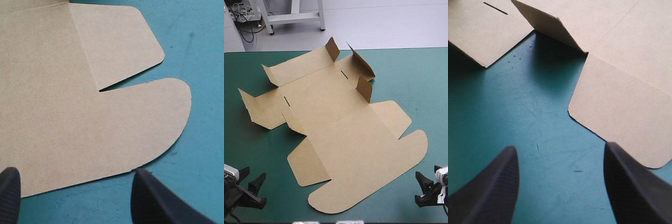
sideways alignment to the box at (8, 97) (centimeters)	7.7 to the left
end effector advance needed to reach the box at (8, 97) (centimeters)	19.6
